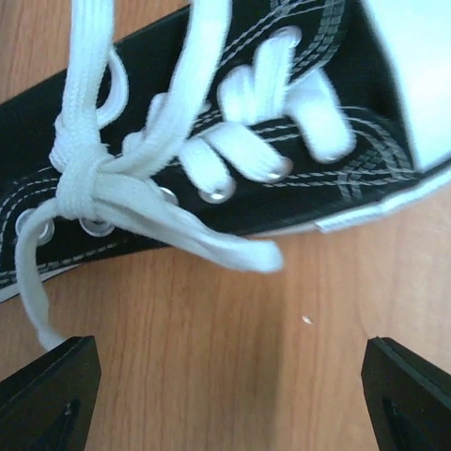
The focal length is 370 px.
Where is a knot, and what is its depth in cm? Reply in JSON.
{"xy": [74, 194], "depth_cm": 8.7}
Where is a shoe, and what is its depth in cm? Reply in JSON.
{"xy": [305, 115], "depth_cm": 9.5}
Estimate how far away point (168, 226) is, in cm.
8.9
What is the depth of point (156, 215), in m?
0.09
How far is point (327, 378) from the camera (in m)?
0.14
